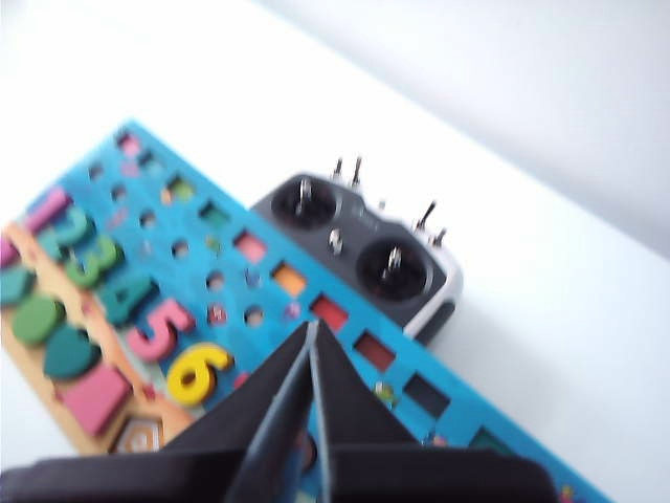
Along the viewing direction, how far away is the surface at (408,420)?
Answer: Roughly 270 mm from the viewpoint.
Along the viewing direction, how far away is the surface at (431,344)?
Answer: Roughly 370 mm from the viewpoint.
Along the viewing direction, how far away is the surface at (214,105)?
Answer: Roughly 551 mm from the viewpoint.
Along the viewing direction, how far away is the surface at (616,465)?
Answer: Roughly 319 mm from the viewpoint.
Along the viewing direction, how far away is the surface at (115,33)?
Answer: Roughly 630 mm from the viewpoint.
Along the viewing direction, how far away is the surface at (393,270)?
Answer: Roughly 345 mm from the viewpoint.
What distance is the surface at (210,354) from the camera at?
Answer: About 292 mm from the camera.
